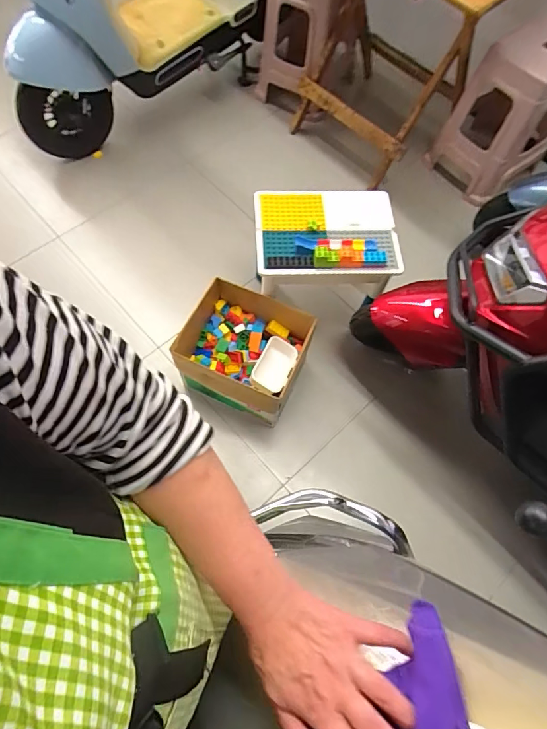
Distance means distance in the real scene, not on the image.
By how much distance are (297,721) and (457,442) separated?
1.188 meters

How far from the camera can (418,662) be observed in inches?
14.11

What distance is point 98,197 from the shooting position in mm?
1667

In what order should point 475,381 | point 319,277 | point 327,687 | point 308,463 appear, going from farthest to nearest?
point 308,463, point 319,277, point 475,381, point 327,687

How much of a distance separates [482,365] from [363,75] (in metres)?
2.012

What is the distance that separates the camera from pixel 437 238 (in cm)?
188.4

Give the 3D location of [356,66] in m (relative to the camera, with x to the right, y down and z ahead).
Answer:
(0.431, -1.550, 2.252)

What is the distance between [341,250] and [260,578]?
0.951m

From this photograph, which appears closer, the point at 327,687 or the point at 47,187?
the point at 327,687

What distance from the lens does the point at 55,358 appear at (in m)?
0.242

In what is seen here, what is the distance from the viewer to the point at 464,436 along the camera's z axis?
54.24 inches

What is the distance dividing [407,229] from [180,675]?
6.272 feet

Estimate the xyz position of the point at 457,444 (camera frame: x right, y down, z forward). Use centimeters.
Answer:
(59.0, 25.5, 138.8)

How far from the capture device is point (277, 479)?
128.9cm

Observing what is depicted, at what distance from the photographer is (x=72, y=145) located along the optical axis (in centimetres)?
164.1

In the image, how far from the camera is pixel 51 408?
0.776ft

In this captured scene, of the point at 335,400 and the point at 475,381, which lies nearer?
the point at 475,381

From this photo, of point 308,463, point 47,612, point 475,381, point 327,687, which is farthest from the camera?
point 308,463

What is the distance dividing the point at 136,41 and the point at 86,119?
30.8 cm

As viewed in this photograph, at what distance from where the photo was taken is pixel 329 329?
151.8 centimetres

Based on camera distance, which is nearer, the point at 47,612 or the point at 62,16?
the point at 47,612

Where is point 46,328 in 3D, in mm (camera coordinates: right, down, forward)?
(-126, -20, 240)

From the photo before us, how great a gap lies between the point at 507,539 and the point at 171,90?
2084 millimetres
